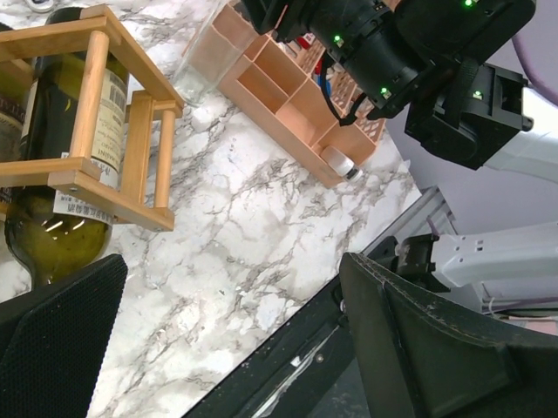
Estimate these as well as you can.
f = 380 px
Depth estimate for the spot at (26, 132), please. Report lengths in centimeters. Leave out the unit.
26.7
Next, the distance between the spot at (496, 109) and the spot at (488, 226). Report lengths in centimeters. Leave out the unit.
61.1
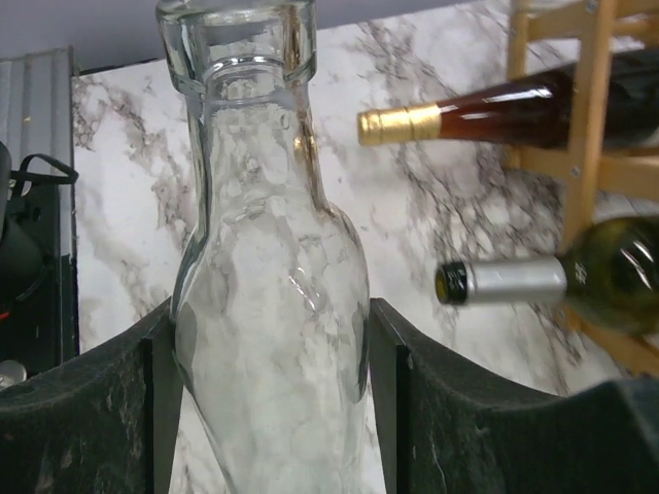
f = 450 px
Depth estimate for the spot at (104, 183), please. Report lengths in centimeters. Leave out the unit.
39.9
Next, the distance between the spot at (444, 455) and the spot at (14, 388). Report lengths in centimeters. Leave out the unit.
7.1
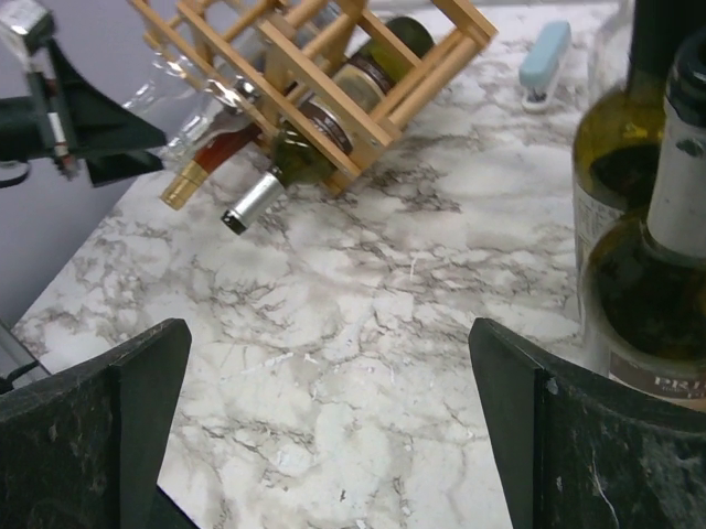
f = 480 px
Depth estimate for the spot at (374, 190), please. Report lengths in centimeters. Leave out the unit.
54.7
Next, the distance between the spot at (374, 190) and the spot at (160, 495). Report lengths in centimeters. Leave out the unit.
38.1
